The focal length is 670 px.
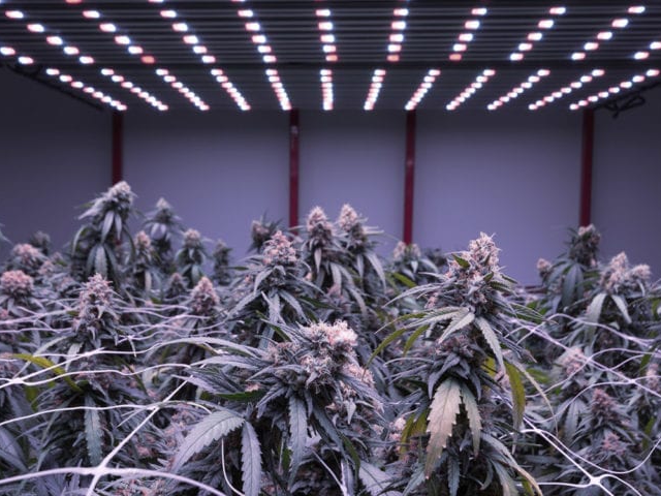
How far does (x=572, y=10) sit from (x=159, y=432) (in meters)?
3.52

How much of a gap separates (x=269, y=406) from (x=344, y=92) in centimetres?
589

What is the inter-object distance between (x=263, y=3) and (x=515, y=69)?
2.44 meters

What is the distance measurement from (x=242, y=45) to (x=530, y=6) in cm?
207

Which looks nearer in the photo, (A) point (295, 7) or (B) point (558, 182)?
(A) point (295, 7)

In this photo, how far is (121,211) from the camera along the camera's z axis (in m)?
2.71

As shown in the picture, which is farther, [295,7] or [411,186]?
[411,186]

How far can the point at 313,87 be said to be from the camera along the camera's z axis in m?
6.42

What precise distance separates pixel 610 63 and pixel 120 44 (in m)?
3.71

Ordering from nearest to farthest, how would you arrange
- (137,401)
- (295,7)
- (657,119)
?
1. (137,401)
2. (295,7)
3. (657,119)

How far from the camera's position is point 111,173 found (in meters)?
8.65

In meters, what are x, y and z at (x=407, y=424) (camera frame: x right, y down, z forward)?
(0.13, 0.30, 1.14)

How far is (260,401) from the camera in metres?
1.07

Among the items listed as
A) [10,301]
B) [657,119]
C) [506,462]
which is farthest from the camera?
[657,119]

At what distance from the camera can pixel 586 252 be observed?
3.36 metres

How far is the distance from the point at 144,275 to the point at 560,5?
2778mm

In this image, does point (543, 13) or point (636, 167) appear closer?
point (543, 13)

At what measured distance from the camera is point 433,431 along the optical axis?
1039mm

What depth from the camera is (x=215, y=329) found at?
81.6 inches

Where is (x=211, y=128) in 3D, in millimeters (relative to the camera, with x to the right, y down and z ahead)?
(-1514, -1519, 8601)

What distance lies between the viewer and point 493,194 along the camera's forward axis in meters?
8.45

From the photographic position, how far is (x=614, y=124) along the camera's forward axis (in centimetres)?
815

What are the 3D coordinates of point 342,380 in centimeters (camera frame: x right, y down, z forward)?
(2, 22, 110)
